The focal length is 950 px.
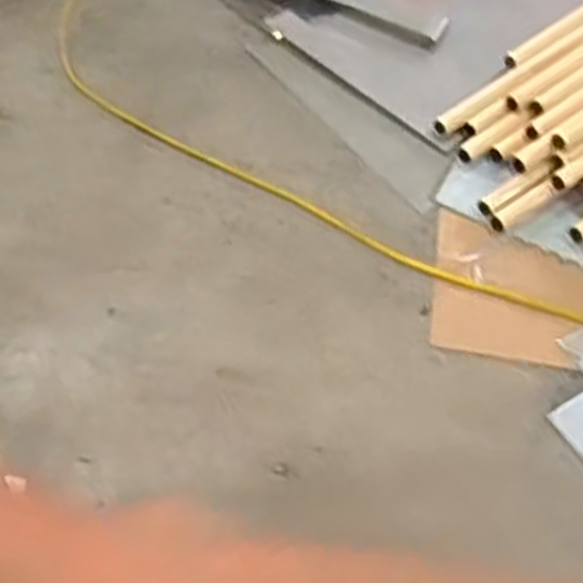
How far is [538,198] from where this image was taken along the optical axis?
1.27 meters

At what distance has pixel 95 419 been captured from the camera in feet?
3.50

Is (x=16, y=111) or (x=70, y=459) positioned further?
(x=16, y=111)

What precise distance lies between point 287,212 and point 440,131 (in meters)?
0.27

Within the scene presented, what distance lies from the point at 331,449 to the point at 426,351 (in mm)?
170

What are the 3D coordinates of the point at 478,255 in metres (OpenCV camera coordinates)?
(0.243, -0.047, 1.235)

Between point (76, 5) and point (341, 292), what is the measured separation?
63.8 centimetres

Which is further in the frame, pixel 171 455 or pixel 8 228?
pixel 8 228

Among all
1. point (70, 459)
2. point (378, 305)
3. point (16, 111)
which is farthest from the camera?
point (16, 111)

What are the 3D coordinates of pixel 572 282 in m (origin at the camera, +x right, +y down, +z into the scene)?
(0.362, -0.013, 1.227)

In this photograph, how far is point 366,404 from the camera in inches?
45.00

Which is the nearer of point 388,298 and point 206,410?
point 206,410

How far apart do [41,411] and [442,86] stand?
0.76 metres

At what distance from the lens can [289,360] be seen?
1.16 metres

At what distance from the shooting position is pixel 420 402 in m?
1.14

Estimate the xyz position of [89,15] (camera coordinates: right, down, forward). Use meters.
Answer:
(-0.308, -0.422, 1.433)

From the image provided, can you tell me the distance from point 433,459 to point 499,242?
0.32 m

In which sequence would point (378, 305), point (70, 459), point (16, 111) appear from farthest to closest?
point (16, 111) → point (378, 305) → point (70, 459)

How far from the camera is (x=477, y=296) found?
1196 millimetres

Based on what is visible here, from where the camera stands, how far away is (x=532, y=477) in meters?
1.09

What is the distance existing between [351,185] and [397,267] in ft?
0.55

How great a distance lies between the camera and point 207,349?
1.15 m

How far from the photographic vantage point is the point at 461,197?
1293 mm
